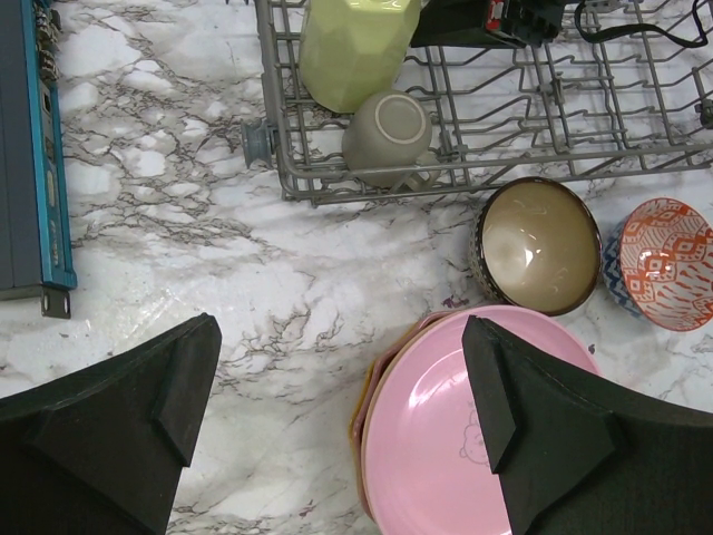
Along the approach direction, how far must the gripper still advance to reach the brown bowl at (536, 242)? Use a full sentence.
The gripper's remaining advance to be level with the brown bowl at (536, 242) is 192 millimeters.
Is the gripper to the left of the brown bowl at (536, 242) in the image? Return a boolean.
True
